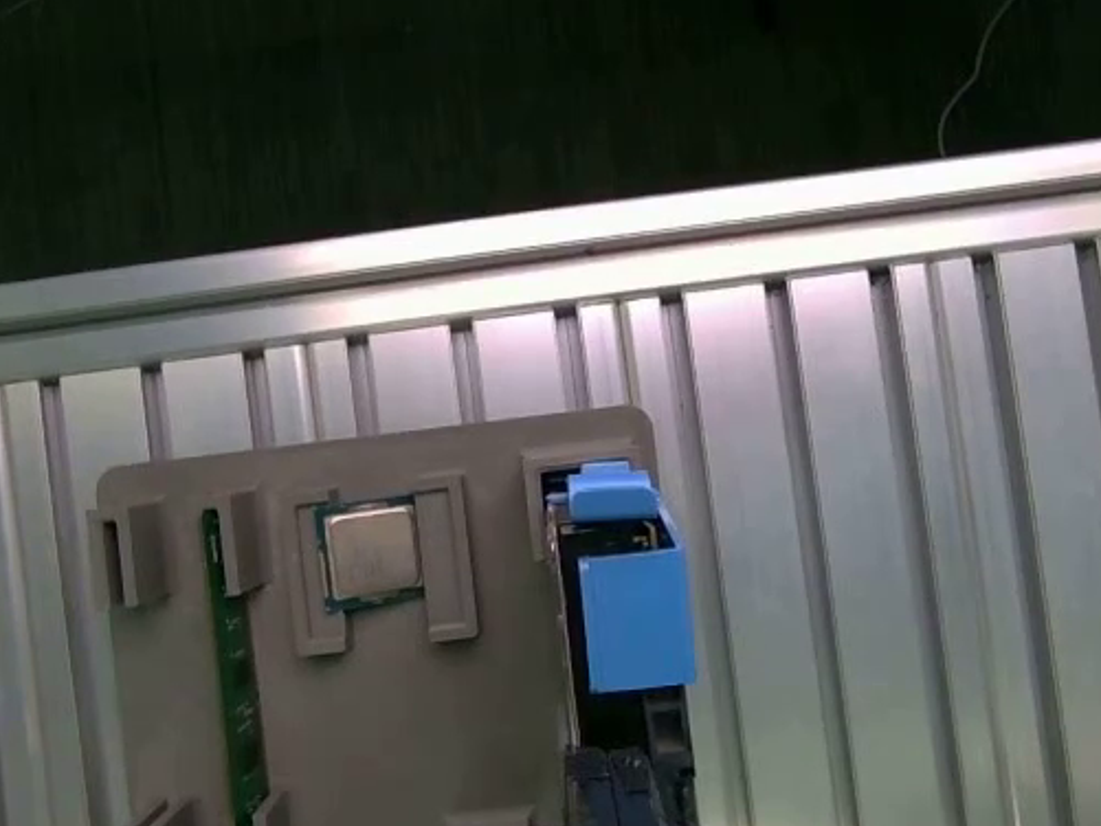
- real distance the green memory stick seen at (229, 693) to the processor chip seen at (372, 552): 3 in.
- camera depth of the disk seen at (631, 614): 6 in.
- the green memory stick seen at (229, 693) distance from viewpoint: 12 in.
